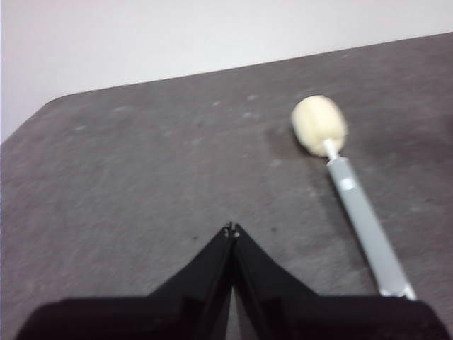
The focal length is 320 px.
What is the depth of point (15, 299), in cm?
26.6
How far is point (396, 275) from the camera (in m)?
0.222
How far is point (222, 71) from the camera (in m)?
0.723
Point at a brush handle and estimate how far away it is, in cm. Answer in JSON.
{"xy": [393, 283], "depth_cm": 22.0}
